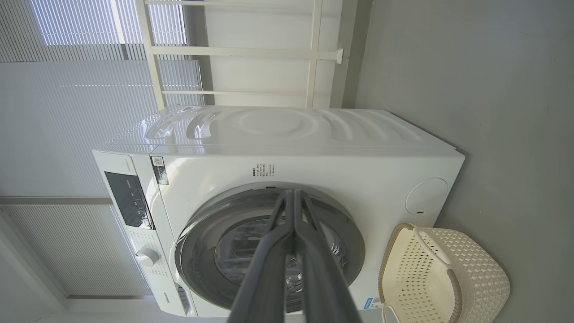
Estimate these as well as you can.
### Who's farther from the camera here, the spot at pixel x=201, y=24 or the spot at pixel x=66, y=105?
The spot at pixel x=66, y=105 sits farther back.

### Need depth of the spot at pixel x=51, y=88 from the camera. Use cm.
Approximately 113.8 centimeters.

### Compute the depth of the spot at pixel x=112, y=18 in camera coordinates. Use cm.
The depth is 103.6 centimeters.

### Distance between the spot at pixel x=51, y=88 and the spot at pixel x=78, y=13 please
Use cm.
Looks like 44.4 centimeters.

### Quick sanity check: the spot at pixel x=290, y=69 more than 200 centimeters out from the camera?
No

